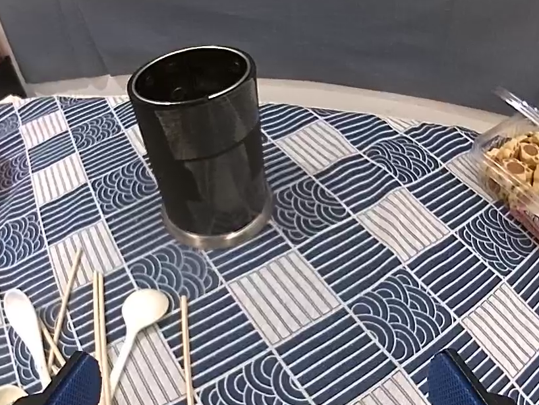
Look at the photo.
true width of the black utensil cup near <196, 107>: 3.8 inches
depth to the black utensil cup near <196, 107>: 10.9 inches
